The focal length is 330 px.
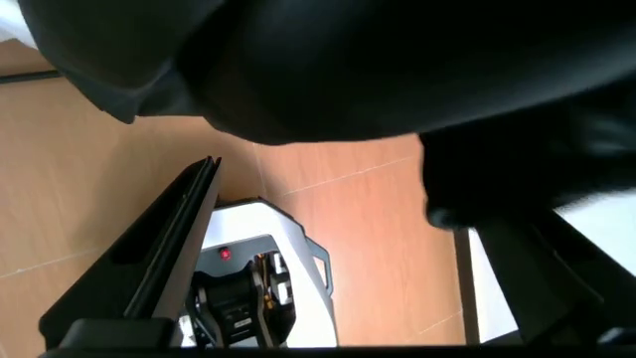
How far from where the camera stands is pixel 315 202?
48.10 inches

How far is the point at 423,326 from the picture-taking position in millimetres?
1511

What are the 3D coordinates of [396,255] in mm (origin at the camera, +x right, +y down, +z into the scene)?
(344, 325, 1398)

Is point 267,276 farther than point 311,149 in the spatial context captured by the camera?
No

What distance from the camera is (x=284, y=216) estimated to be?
90.9 centimetres

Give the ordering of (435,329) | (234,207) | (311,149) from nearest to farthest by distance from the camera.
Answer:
(234,207)
(311,149)
(435,329)

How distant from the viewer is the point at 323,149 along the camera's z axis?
3.964 feet

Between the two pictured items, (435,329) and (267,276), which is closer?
(267,276)

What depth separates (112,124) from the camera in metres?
0.936

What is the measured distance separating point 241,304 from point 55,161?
25.83 inches

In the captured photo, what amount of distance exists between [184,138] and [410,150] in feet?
2.922

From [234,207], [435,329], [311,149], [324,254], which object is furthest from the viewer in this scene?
[435,329]

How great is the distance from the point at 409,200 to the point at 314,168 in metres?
0.471

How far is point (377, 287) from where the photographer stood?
137.5cm

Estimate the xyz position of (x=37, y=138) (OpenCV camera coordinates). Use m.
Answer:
(-0.762, -0.112, 0.872)

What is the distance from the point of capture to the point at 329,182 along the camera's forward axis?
123.7cm

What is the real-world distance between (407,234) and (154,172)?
102.4cm

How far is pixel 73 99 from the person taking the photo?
894mm

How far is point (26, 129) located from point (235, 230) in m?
0.629

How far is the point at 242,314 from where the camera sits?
2.902 feet

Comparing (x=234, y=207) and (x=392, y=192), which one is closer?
(x=234, y=207)

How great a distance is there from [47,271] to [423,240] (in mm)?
1364

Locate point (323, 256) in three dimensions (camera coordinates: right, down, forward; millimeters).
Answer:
(22, 232, 990)
